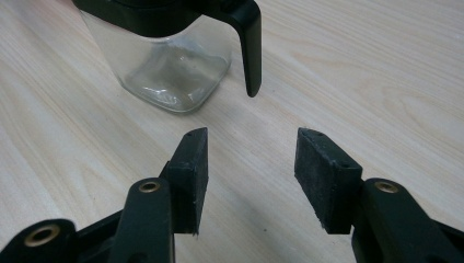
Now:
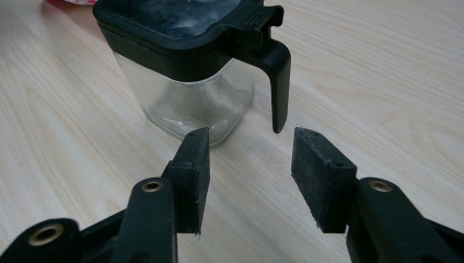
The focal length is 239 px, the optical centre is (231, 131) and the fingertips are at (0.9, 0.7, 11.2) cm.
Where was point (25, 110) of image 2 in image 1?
out of view
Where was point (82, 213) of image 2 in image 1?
[56, 179]
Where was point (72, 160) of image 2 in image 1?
[45, 129]
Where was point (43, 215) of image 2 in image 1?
[14, 183]
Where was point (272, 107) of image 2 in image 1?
[244, 71]
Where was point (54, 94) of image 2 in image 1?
[23, 65]
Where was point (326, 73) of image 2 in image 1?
[304, 43]
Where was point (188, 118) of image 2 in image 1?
[164, 85]
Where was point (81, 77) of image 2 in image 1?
[52, 47]
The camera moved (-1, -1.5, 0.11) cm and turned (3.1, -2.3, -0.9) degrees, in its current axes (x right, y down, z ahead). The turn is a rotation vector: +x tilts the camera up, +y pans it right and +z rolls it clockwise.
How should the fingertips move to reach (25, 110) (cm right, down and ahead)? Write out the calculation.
Match in image 1: out of view, so can't triangulate
Depth ≈ 19.7 cm
Right of the camera ≈ -17.2 cm
Down from the camera ≈ -1.8 cm
From the fingertips = (right, down, depth) - fingertips = (-17.2, -1.8, 19.7) - (0.9, 0.7, 11.2) = (-18.1, -2.5, 8.5) cm
Is that point where the fingertips would close? no
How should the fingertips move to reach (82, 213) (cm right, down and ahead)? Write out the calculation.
Match in image 1: (56, 179)
Lens distortion: small
With the camera's turn undone = (56, 179) rotated by (-3.1, 2.3, 0.9) degrees = (68, 188)
Parallax in y = 188 - 213 = -25 px
Pixels from centre = 188 - 131 = 57 px
Depth = (focal length × move down - pixels from centre × move ahead) / parallax = (239 × (-1.5) - 57 × 0.11) / (-25) = (-358.5 - 6.27) / (-25) = -364.77 / (-25) = 14.6 cm
Right of the camera = (x - centre x) × depth / focal length = (82 - 231) × 14.6 / 239 = -9.1 cm
Down from the camera = (y - centre y) × depth / focal length = (213 - 131) × 14.6 / 239 = 5.0 cm
From the fingertips = (right, down, depth) - fingertips = (-9.1, 5.0, 14.6) - (0.9, 0.7, 11.2) = (-10.0, 4.3, 3.4) cm
Is that point where the fingertips would close? no
